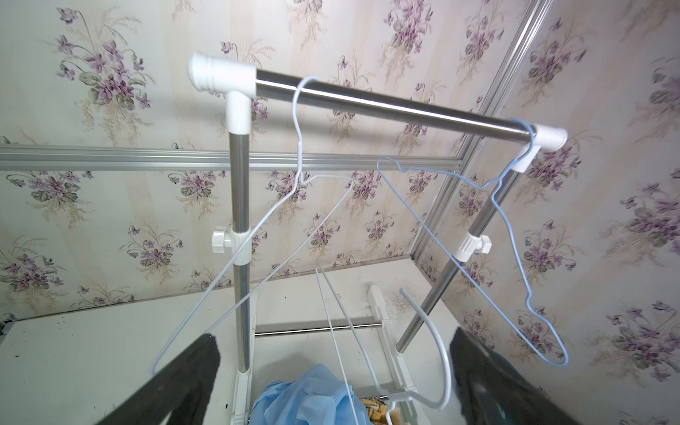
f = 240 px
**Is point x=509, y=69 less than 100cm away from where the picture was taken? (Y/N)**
Y

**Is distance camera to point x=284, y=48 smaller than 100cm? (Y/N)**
Y

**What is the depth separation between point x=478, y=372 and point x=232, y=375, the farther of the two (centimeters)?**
Point x=232, y=375 is farther by 45.1cm.

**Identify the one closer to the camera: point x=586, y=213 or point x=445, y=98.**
Point x=586, y=213 is closer to the camera.

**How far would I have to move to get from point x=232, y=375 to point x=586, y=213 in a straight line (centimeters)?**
Best guess: 86.5cm.

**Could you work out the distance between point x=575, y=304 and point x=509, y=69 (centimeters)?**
58.7cm or so.

